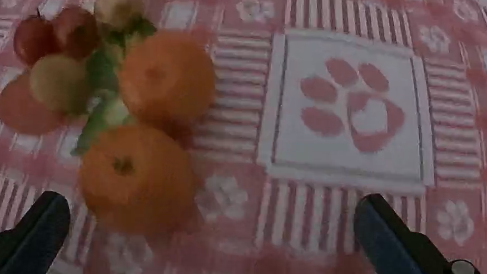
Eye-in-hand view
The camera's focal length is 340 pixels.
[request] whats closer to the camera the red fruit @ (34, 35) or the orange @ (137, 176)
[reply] Should be the orange.
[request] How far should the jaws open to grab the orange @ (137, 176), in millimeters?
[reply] 38 mm
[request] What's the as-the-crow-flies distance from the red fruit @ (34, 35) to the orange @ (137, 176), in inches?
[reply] My estimate is 3.8 in.
